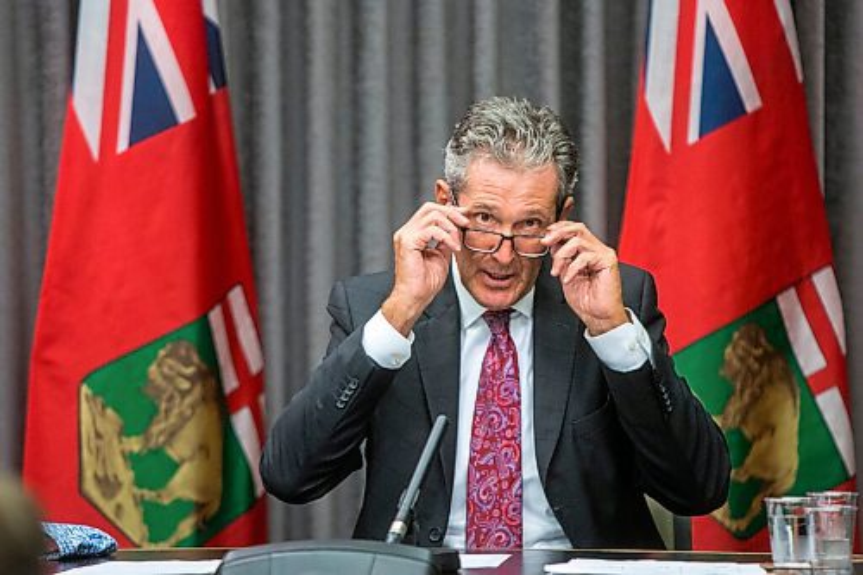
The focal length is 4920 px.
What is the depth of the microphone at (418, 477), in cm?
626.9
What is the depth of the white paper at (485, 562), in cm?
654.6
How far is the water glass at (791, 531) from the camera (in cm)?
641.4
